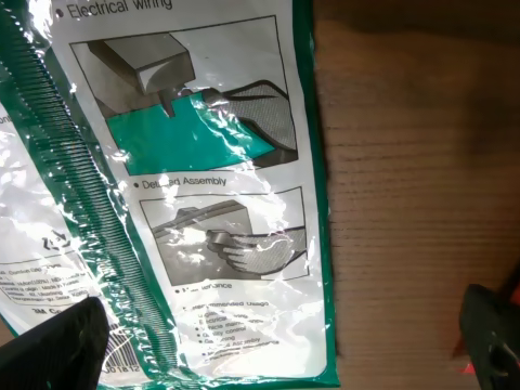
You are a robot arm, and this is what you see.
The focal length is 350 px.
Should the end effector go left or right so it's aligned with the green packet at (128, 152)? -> Left, I think.
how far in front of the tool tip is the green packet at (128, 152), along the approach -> 0.023 m ahead.
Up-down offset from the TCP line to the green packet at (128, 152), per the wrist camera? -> 0.041 m up in the tool frame.
